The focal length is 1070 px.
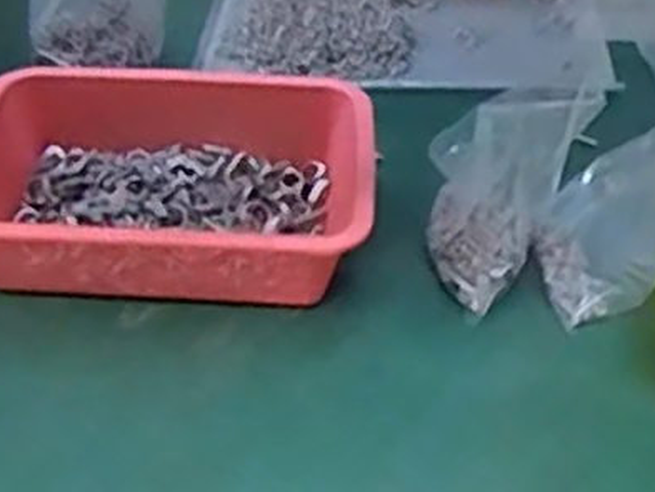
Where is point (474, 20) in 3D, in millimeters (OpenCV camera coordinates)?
(148, -227, 1102)

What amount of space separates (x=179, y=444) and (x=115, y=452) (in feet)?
0.129

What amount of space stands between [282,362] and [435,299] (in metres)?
0.132

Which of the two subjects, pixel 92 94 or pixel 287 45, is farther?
pixel 287 45

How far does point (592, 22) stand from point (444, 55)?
7.22 inches

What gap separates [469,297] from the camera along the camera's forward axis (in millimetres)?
767

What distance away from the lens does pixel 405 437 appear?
2.185 ft

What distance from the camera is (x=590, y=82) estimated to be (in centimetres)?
105.2

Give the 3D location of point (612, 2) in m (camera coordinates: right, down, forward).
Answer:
(0.303, -0.259, 1.170)

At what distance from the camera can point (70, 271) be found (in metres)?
0.769

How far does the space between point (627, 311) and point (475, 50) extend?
1.267 ft

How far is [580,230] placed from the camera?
809 millimetres

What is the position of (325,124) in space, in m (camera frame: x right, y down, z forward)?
(-0.002, -0.098, 0.869)

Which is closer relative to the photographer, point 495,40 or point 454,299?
point 454,299

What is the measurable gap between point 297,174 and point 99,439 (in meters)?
0.302

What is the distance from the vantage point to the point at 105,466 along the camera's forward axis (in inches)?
25.08

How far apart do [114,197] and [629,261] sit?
39.0 centimetres

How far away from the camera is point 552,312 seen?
768 millimetres

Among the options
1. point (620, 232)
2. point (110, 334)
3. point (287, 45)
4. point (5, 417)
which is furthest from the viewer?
point (287, 45)

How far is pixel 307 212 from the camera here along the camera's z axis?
843 mm

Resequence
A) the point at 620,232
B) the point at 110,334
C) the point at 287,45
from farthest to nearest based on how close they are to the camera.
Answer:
the point at 287,45
the point at 620,232
the point at 110,334

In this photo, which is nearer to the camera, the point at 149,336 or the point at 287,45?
the point at 149,336

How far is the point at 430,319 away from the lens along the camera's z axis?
0.762 meters
